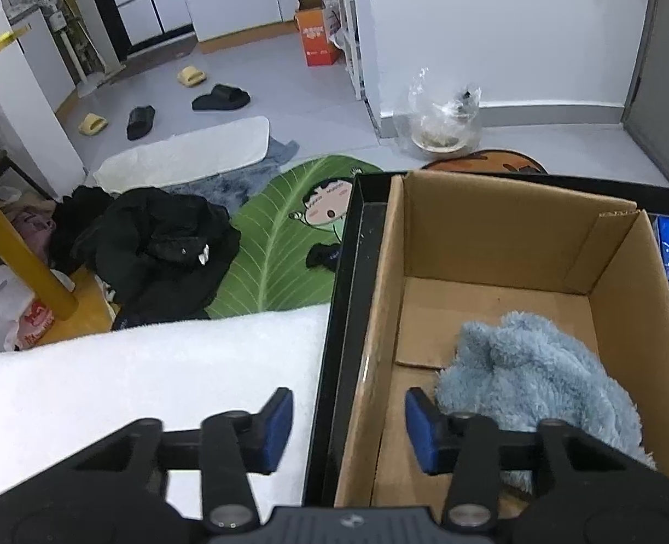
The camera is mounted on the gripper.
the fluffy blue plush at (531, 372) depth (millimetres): 163
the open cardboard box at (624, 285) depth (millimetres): 196
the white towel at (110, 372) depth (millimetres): 278
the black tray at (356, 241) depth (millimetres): 318
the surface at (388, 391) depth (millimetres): 225
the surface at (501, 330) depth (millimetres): 187
